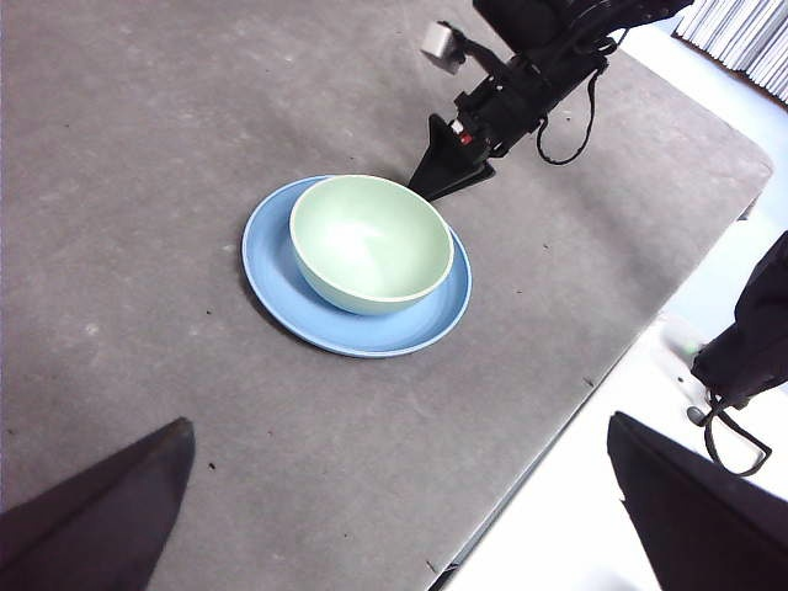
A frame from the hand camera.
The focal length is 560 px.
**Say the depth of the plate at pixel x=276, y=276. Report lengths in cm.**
46.3cm

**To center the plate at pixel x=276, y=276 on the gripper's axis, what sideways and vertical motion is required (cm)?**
10.6cm to the left, 7.6cm down

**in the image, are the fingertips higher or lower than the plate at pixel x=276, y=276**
lower

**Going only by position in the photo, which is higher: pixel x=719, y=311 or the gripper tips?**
pixel x=719, y=311

